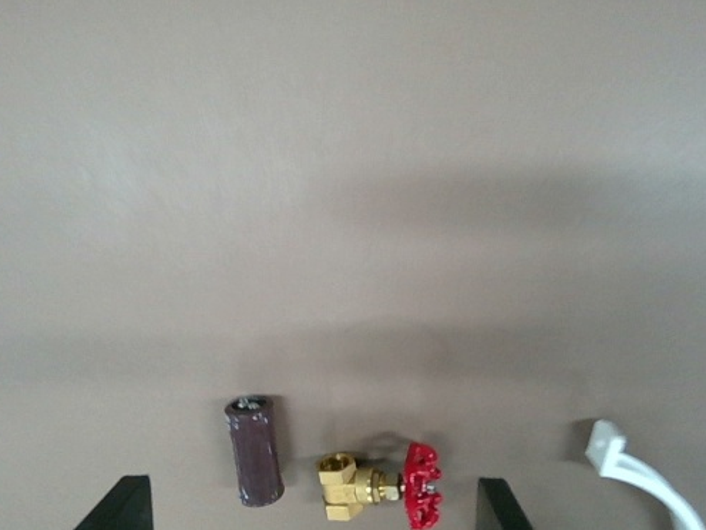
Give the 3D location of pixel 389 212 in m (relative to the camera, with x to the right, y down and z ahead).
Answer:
(0.021, -0.030, 0.324)

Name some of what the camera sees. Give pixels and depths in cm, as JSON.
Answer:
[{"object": "capacitor", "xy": [255, 450], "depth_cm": 32.3}, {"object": "red wheel", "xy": [422, 487], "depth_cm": 31.0}]

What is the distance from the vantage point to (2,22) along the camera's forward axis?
12.39 inches

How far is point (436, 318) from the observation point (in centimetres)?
33.3

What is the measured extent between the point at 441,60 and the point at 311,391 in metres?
0.208

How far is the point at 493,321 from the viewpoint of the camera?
33.2 cm

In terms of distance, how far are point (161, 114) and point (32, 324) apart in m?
0.154

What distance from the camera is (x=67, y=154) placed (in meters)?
0.324

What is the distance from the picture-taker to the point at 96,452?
13.87 inches

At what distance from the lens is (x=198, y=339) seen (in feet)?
1.113

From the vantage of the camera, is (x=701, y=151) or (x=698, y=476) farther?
(x=698, y=476)

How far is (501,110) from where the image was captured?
0.314 meters

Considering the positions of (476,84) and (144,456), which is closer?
(476,84)

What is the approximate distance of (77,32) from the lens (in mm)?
314

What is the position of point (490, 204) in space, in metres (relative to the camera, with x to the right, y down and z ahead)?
(0.079, -0.035, 0.322)

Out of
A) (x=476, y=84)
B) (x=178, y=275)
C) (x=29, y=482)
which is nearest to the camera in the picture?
(x=476, y=84)

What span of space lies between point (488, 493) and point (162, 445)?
0.871 ft
